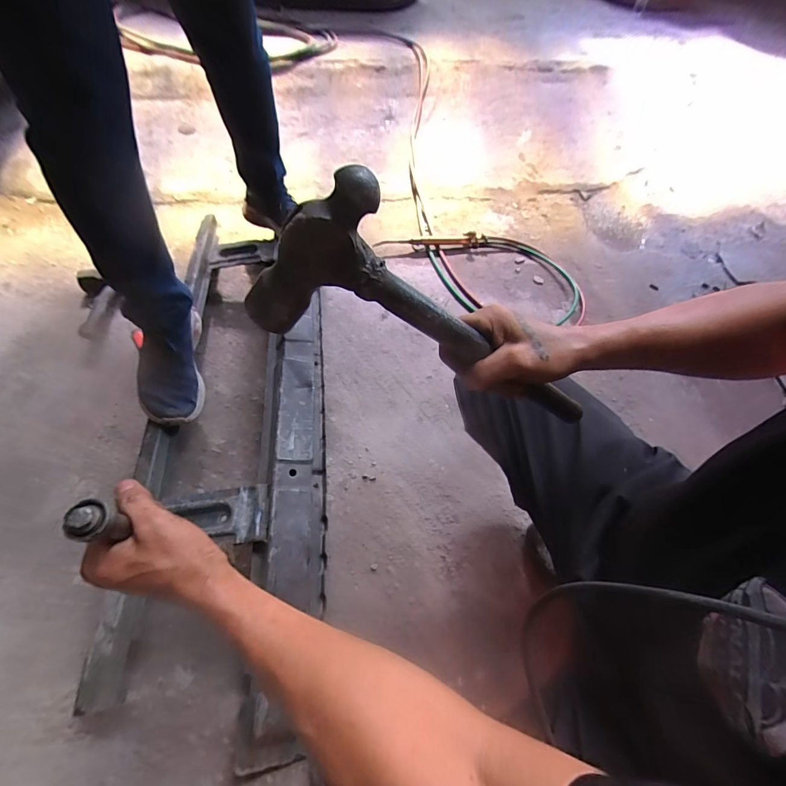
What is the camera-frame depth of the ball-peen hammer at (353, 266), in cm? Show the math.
Edge pixels: (346, 164), (576, 422)
True size across the line of sight ~ 30.2 cm
Apparent size = sqrt((576 - 346)**2 + (422 - 164)**2) = 346 px
Focal length ~ 370 px
Depth = focal length * true size / apparent size = 370 * 30.2 / 346 = 32.3 cm
